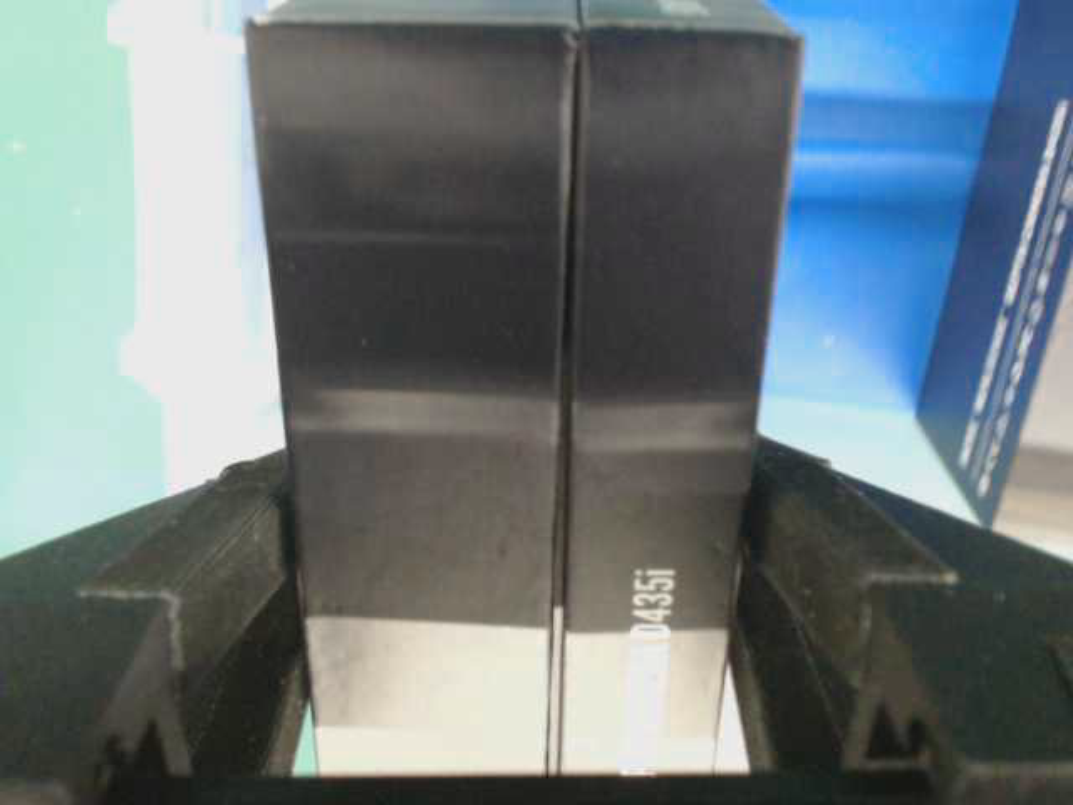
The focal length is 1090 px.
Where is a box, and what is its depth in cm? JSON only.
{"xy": [520, 334], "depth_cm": 10.9}
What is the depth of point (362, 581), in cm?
12.3
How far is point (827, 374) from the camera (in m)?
0.377
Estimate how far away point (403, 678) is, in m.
0.131
